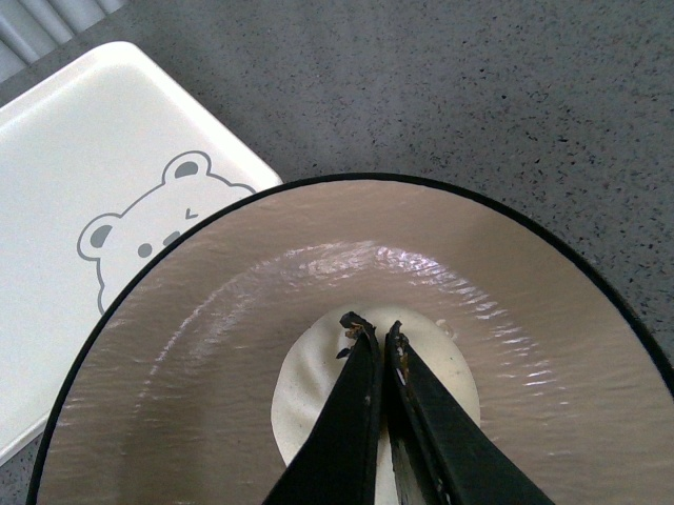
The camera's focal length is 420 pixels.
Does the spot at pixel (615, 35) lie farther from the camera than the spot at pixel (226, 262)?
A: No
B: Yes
B
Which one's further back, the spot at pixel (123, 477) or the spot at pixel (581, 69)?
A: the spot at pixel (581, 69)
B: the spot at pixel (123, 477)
A
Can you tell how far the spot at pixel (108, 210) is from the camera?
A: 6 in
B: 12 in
B
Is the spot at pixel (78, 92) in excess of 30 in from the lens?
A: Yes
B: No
B
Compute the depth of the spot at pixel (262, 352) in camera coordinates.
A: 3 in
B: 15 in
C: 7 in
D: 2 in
C
